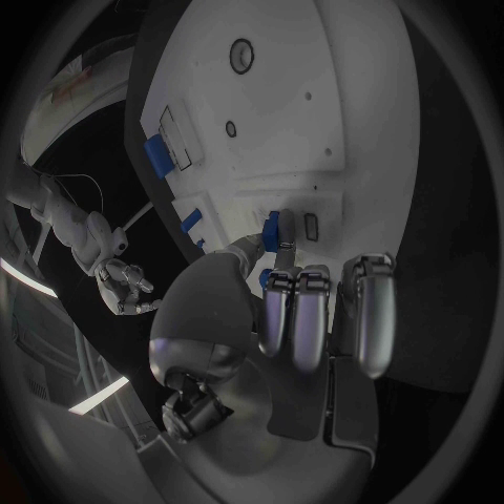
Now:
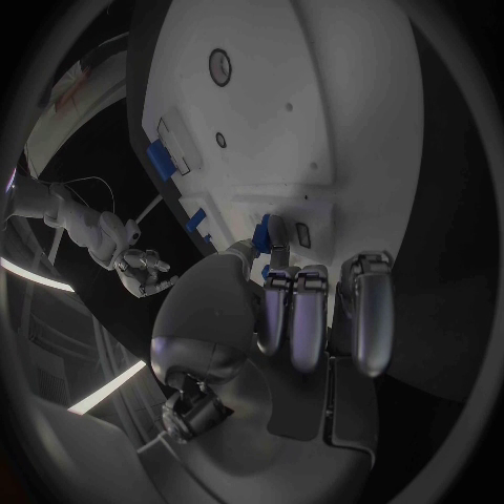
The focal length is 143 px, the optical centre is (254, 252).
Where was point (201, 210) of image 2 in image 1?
[196, 210]
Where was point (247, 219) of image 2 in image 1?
[249, 217]
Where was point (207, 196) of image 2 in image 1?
[205, 195]
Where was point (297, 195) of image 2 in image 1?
[306, 186]
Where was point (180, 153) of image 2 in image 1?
[182, 145]
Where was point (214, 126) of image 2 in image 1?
[225, 116]
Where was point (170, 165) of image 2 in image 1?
[168, 161]
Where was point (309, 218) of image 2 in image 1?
[319, 208]
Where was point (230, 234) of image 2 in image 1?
[226, 237]
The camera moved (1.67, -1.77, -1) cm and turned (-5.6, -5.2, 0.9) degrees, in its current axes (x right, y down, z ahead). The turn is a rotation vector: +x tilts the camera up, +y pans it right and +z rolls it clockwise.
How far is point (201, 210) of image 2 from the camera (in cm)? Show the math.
Match in image 1: (196, 210)
Lens distortion: too large to triangulate
Estimated depth ≈ 23.7 cm
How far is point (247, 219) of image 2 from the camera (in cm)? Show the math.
Match in image 1: (249, 217)
Lens distortion: too large to triangulate
Estimated depth ≈ 17.2 cm
